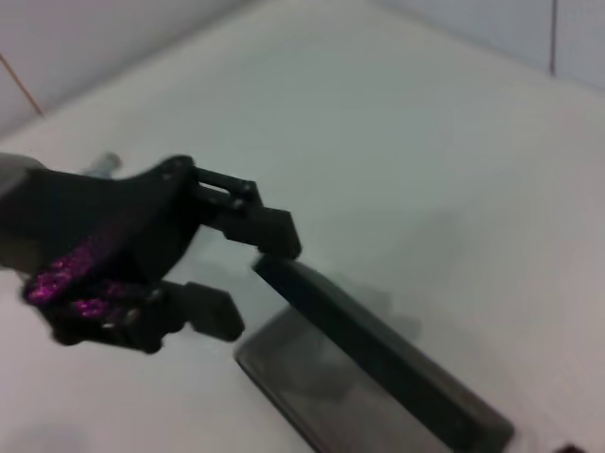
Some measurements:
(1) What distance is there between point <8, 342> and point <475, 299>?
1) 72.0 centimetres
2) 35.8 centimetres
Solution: 2
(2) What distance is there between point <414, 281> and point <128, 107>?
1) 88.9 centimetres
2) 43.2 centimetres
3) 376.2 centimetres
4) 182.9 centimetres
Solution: 2
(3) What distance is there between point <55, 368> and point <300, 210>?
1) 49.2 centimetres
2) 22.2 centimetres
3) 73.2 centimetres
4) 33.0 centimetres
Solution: 2
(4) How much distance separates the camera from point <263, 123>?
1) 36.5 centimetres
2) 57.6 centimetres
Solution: 2
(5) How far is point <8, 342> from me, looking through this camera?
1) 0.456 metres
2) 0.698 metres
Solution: 1
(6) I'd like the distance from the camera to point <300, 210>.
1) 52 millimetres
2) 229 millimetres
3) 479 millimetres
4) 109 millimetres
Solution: 3
